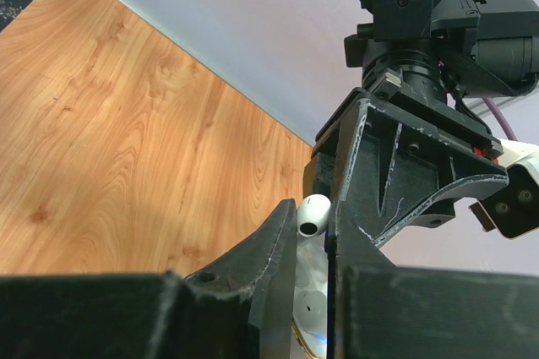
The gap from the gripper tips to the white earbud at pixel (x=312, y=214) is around 0.016 metres.
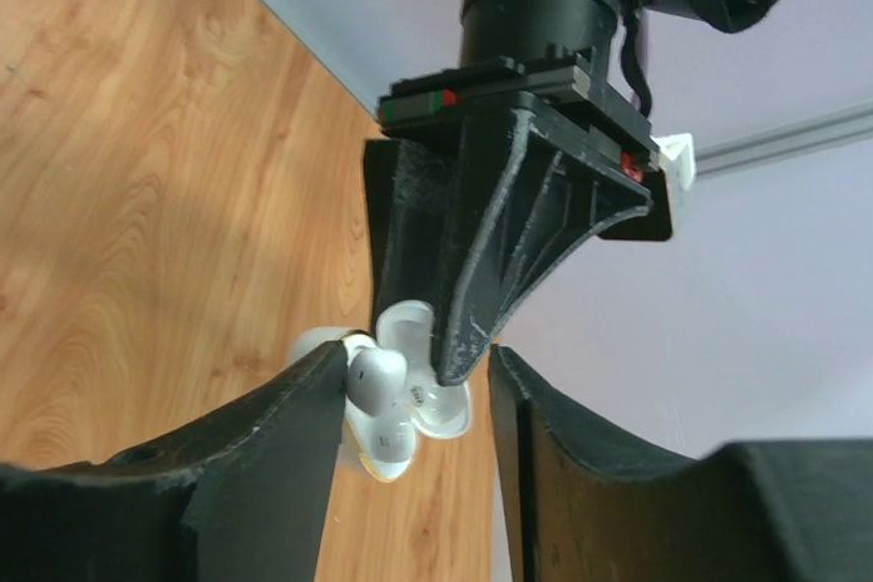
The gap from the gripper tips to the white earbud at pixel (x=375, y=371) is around 0.012 metres.
